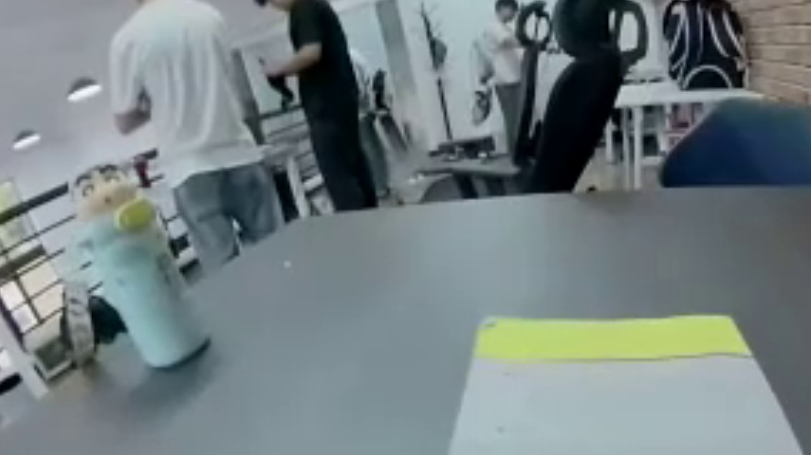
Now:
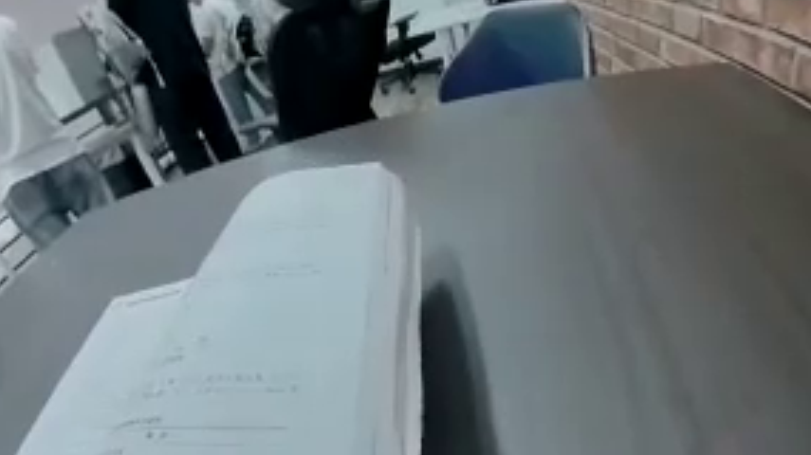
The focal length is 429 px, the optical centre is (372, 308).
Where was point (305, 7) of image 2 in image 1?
[585, 58]
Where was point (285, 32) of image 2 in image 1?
[563, 80]
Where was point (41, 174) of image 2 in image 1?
[221, 171]
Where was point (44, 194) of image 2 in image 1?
[220, 192]
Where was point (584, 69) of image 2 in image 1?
out of view
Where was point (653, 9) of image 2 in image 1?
out of view
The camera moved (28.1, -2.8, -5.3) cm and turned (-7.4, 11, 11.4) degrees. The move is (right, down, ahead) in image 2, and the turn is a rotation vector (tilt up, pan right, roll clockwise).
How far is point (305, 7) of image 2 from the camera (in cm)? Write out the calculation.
Same point in image 1: (585, 58)
Lens distortion: too large to triangulate
Depth ≈ 70.2 cm
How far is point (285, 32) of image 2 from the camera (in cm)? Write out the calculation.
Same point in image 1: (563, 80)
Lens distortion: too large to triangulate
Depth ≈ 69.2 cm
